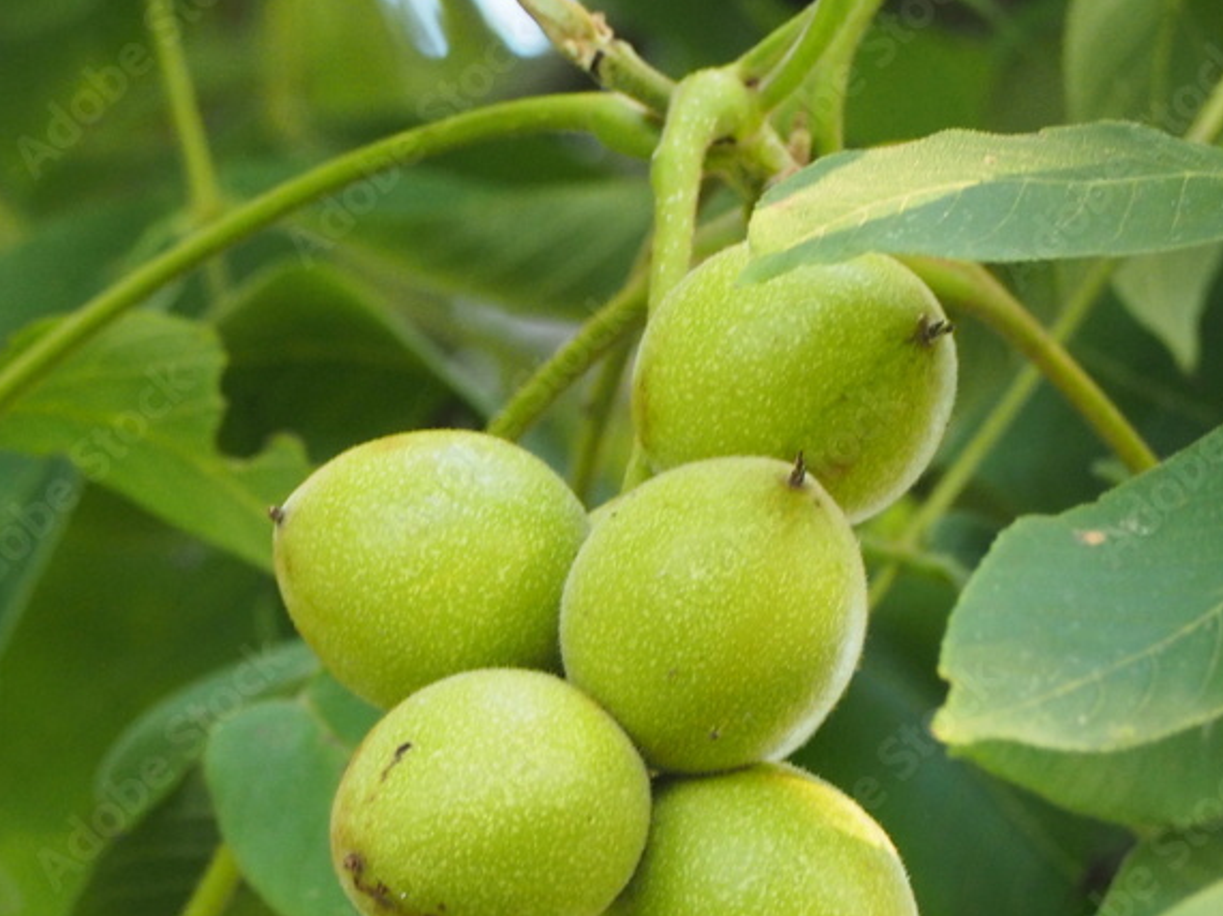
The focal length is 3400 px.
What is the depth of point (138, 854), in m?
0.676
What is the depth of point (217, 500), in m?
0.662
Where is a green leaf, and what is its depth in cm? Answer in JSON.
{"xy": [1015, 198], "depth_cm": 45.1}
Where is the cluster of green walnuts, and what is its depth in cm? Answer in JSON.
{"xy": [642, 678], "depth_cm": 46.6}
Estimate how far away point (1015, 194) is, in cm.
45.2
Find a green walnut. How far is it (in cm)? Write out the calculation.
Location: (799, 374)
Endpoints: (636, 361), (953, 387)
Size in the image = sqrt((953 - 636)^2 + (387 - 361)^2) = 318 px
Actual size: about 4.6 cm
Distance from the camera = focal length * actual size / size in the image = 3400 * 4.6 / 318 = 49.2 cm
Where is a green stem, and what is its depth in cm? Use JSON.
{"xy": [273, 209], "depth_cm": 58.7}
